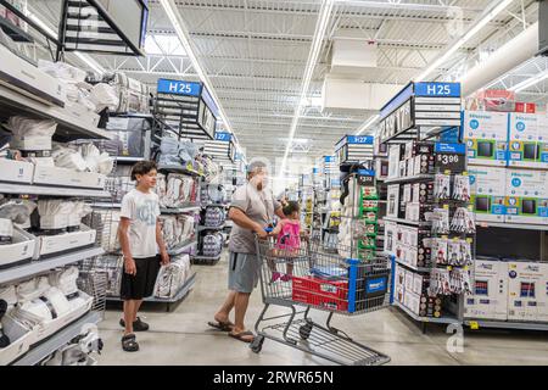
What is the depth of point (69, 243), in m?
2.16
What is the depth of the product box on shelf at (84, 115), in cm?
228.5
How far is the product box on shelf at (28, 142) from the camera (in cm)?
196.4
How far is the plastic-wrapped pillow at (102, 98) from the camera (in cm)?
249.8
